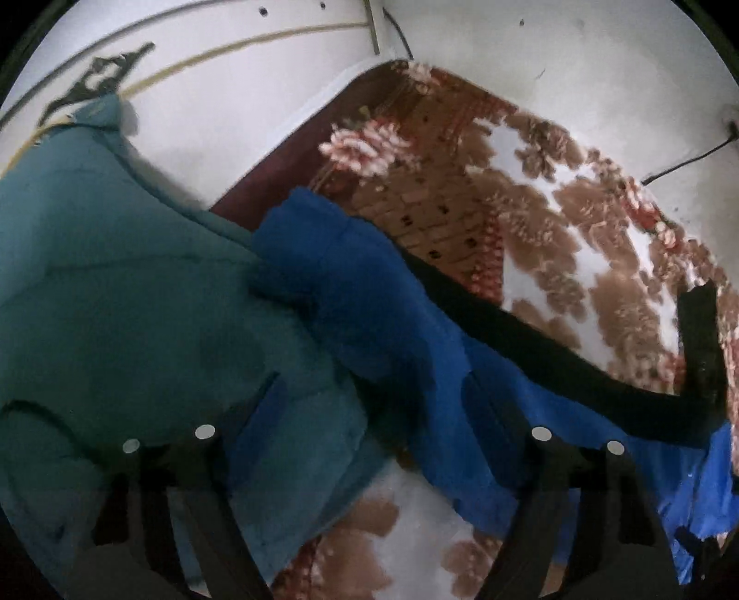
distant one of point (403,459), point (514,99): point (514,99)
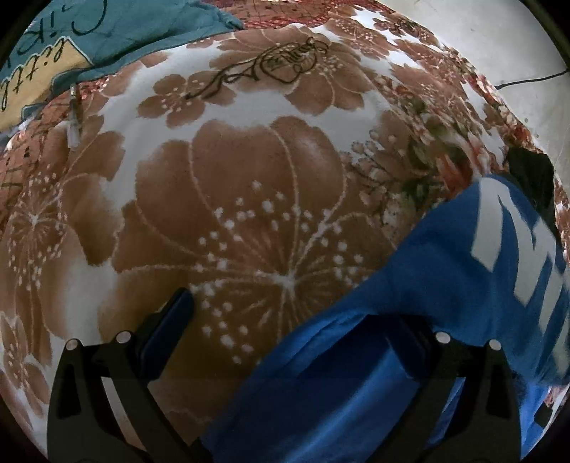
distant one of point (294,60), point (255,154): point (294,60)
